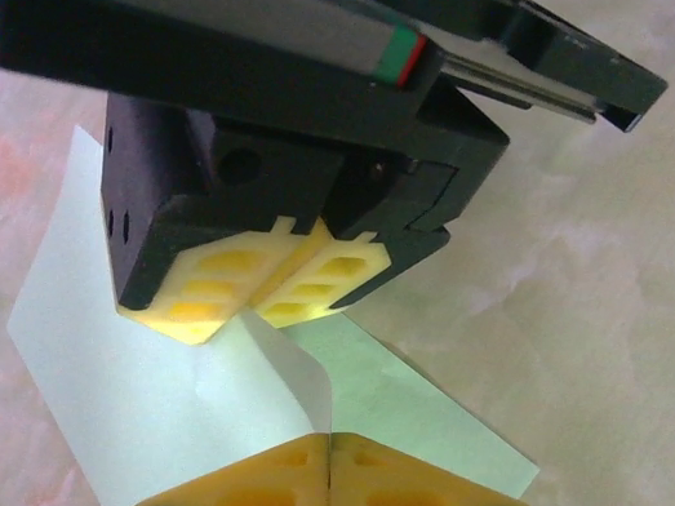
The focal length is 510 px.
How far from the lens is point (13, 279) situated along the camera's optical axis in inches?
9.14

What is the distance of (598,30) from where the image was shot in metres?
0.15

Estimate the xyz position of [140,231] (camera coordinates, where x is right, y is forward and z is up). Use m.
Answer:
(-0.029, 0.074, 0.003)

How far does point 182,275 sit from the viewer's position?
0.277 feet

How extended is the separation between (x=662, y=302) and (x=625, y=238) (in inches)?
0.71

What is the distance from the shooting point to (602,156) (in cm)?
13.7

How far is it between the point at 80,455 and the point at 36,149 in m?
0.17

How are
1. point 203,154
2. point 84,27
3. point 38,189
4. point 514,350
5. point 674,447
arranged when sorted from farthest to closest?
point 38,189, point 514,350, point 674,447, point 203,154, point 84,27

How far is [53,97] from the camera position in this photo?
0.896ft

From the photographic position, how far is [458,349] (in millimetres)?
135

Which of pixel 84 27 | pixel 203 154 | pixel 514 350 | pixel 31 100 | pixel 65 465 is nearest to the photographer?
pixel 84 27

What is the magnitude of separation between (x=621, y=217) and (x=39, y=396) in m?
0.21

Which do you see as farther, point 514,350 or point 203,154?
point 514,350

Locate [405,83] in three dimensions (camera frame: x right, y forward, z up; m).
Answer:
(0.009, 0.065, 0.021)

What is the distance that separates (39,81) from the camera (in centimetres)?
28.7

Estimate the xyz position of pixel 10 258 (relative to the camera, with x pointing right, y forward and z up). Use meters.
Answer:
(-0.157, 0.239, -0.003)

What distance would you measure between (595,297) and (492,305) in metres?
0.03

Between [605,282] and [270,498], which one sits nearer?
[270,498]

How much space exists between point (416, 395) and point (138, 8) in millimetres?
114

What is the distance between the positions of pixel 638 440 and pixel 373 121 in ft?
0.32

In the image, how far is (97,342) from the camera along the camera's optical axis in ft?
0.62

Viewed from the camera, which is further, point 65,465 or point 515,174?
point 65,465

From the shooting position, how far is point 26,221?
0.24m
